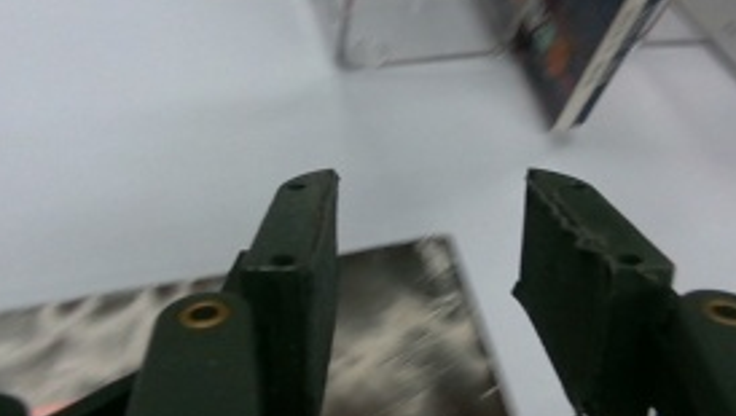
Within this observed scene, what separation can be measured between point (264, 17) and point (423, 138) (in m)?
0.093

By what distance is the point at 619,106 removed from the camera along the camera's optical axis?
0.268 m

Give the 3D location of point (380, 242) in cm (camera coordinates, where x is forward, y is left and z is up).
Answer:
(21.1, -0.5, -1.2)

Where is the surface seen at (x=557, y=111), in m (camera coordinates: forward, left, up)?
(0.239, -0.080, 0.041)

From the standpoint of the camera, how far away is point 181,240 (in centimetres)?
19.8

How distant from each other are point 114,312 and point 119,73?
0.330 ft

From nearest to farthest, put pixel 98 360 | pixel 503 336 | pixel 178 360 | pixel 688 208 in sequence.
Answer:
pixel 178 360 < pixel 98 360 < pixel 503 336 < pixel 688 208

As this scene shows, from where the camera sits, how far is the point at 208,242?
0.655 feet

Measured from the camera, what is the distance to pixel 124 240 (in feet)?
0.640

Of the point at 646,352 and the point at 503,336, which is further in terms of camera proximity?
the point at 503,336

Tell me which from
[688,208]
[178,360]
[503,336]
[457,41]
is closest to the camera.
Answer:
[178,360]

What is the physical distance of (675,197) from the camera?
9.67 inches

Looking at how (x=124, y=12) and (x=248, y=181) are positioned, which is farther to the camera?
(x=124, y=12)

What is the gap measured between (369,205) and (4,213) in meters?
0.122

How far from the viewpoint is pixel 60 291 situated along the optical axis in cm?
18.3

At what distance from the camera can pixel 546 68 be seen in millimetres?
245

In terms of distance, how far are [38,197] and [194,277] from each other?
0.060 m

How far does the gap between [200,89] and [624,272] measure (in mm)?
198

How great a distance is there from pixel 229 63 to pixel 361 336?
0.128 metres

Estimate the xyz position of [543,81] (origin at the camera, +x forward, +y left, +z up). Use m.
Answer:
(0.249, -0.077, 0.055)

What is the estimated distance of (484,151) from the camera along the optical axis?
9.49 inches

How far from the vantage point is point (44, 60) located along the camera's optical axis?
0.228 metres

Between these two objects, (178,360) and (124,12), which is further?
(124,12)
